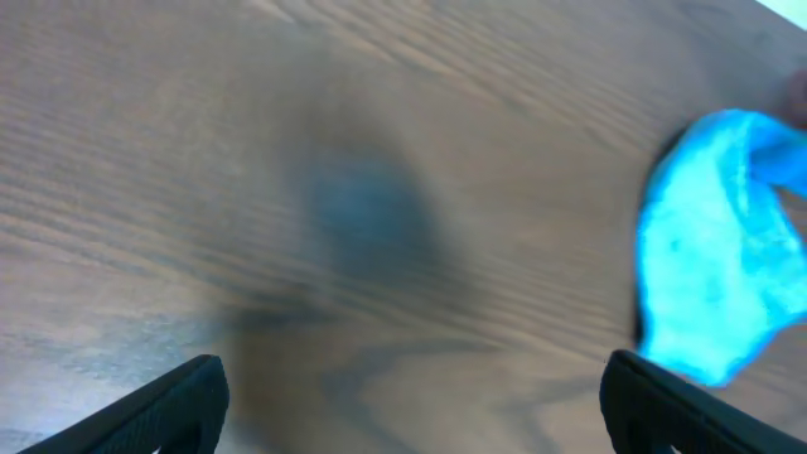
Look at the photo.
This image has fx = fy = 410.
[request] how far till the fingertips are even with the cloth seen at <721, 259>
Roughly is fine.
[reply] 0.22 metres
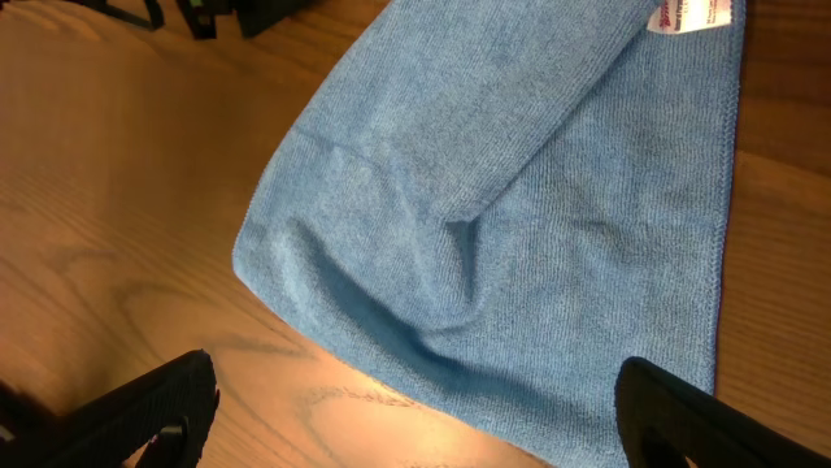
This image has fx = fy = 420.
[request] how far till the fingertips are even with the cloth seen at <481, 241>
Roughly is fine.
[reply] 0.15 metres
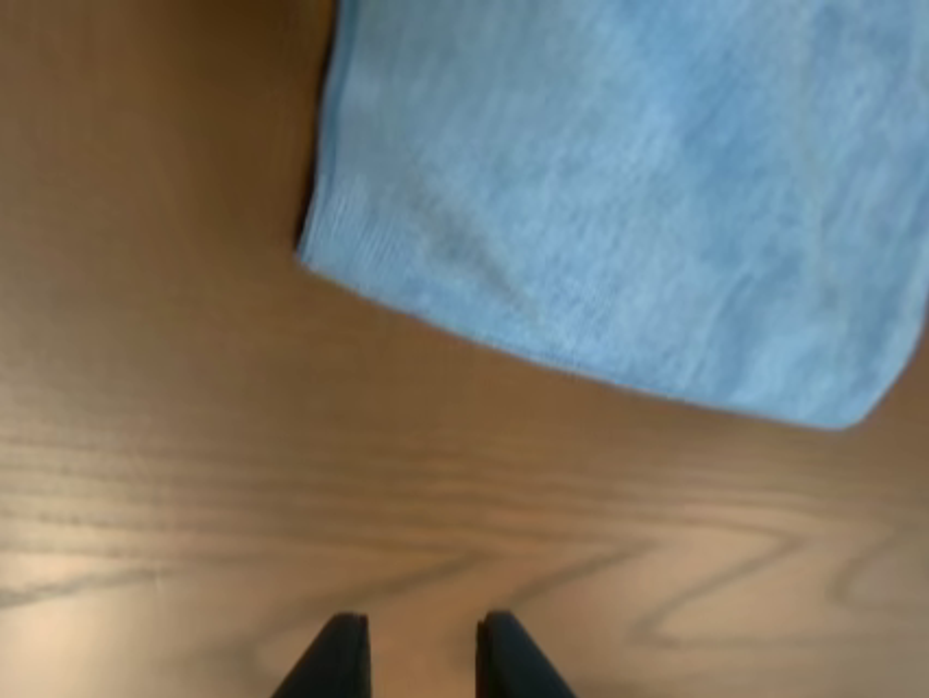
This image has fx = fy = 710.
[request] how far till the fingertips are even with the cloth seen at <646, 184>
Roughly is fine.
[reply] 0.18 metres
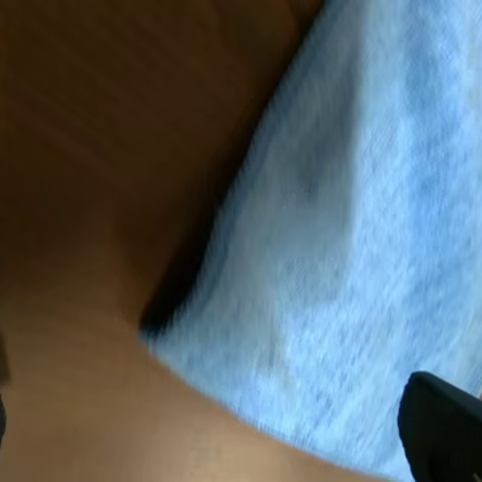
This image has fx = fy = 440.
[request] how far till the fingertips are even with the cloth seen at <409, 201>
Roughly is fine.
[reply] 0.09 metres
